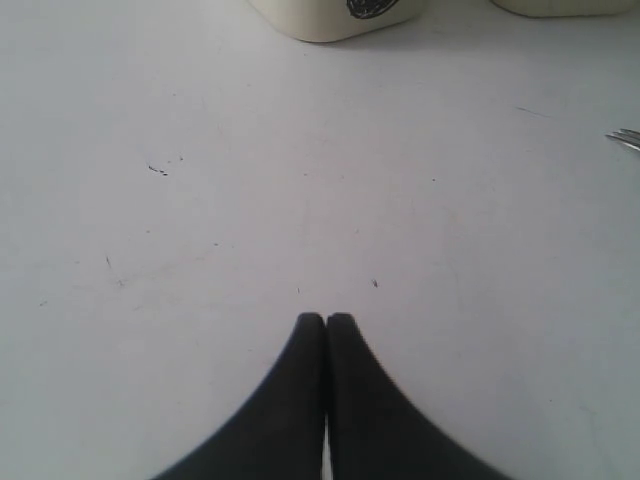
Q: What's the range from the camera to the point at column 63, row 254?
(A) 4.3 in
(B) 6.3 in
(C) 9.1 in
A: C
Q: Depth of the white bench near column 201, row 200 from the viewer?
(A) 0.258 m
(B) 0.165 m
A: A
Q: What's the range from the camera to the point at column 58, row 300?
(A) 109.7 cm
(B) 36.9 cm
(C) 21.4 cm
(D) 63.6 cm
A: C
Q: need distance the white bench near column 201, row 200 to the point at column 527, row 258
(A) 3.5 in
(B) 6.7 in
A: B
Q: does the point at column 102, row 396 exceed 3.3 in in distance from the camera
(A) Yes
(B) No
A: A
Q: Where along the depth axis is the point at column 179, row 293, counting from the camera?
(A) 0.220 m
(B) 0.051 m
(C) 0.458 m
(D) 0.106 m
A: A
